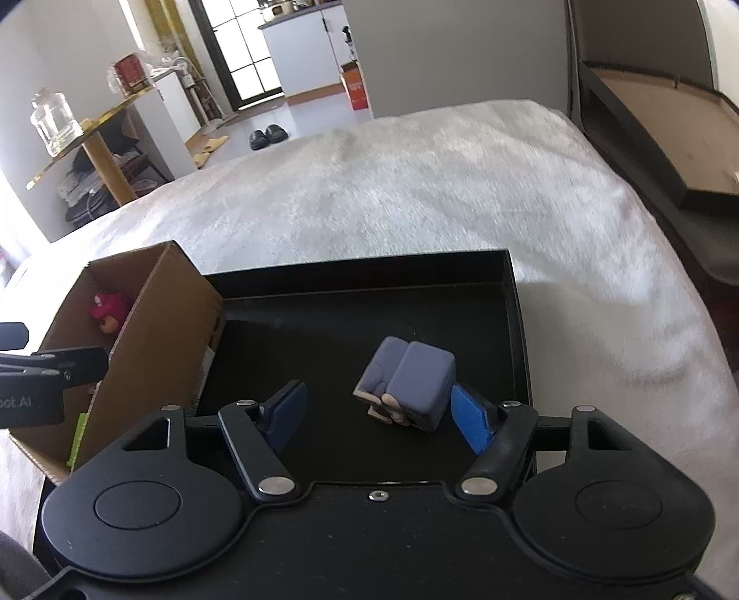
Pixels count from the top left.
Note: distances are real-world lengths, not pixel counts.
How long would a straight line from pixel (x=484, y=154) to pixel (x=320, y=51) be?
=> 93.7 inches
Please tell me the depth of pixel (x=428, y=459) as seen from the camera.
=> 7.5 inches
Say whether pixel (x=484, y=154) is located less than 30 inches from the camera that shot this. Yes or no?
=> Yes
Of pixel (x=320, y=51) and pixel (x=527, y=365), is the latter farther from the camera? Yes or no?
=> No
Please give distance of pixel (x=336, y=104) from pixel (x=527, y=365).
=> 94.3 inches
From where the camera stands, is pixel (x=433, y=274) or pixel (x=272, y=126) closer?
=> Pixel (x=433, y=274)
